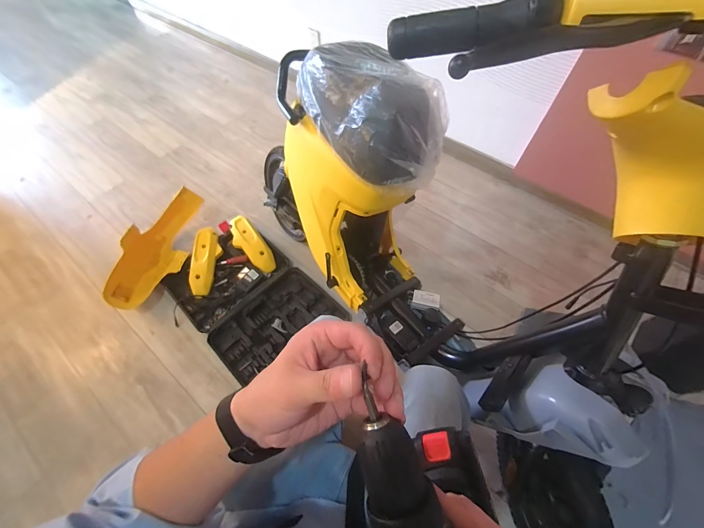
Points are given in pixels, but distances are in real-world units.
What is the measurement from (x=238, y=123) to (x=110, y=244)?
87.6 centimetres

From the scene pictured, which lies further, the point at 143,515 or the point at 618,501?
the point at 618,501

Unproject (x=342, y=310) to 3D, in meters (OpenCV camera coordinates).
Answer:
(-0.035, 0.171, 1.094)

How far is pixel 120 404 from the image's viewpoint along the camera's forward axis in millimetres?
928

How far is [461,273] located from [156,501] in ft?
3.84

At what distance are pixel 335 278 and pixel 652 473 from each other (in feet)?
3.10

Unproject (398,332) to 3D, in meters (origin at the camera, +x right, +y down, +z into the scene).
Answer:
(0.128, 0.188, 0.820)

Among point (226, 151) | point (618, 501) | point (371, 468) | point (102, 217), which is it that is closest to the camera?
point (371, 468)

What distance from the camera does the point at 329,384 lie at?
19.9 centimetres

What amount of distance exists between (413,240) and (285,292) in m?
0.58

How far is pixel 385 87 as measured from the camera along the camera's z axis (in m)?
0.54

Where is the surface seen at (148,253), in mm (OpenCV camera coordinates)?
(-795, -40, 1160)

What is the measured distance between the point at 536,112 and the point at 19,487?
79.90 inches

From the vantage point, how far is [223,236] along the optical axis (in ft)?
4.06

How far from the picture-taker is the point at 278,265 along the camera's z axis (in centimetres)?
118.5

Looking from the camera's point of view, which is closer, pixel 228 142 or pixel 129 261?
pixel 129 261

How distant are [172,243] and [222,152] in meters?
0.62

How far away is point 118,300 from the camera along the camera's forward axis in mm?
1050

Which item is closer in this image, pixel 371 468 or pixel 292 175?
pixel 371 468

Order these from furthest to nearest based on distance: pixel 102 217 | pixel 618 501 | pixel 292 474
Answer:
pixel 102 217
pixel 618 501
pixel 292 474

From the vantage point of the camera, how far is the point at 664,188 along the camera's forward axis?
347mm

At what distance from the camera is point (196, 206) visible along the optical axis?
121.6cm

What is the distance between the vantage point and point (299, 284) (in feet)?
3.83
